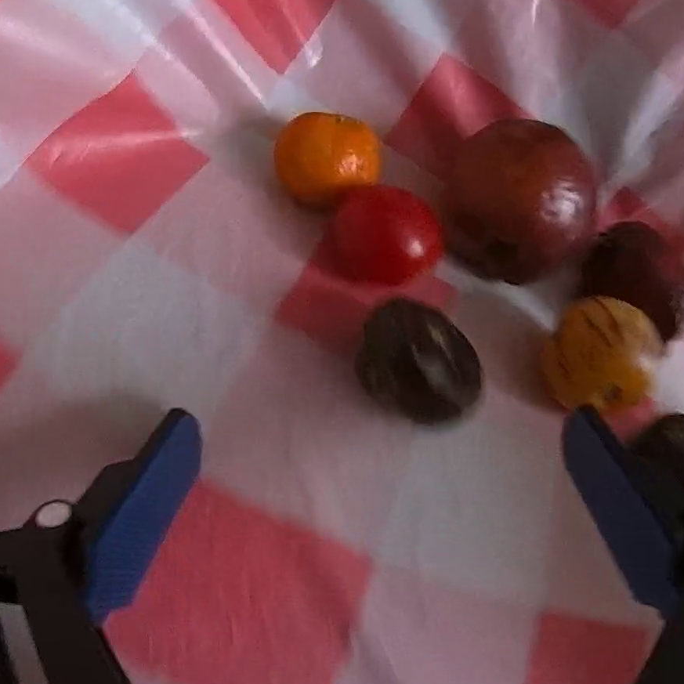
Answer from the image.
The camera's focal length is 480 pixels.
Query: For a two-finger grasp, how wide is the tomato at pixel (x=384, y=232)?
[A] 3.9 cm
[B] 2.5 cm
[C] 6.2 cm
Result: A
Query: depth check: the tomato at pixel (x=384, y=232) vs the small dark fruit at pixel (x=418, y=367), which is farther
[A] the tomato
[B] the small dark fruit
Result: A
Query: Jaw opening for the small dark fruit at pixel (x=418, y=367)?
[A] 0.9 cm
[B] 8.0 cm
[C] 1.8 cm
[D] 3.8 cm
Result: D
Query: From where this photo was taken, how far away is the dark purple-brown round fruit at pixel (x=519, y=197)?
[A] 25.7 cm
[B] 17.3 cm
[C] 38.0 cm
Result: B
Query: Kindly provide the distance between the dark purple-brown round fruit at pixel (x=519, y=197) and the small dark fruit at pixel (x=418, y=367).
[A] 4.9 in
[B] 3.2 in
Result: B
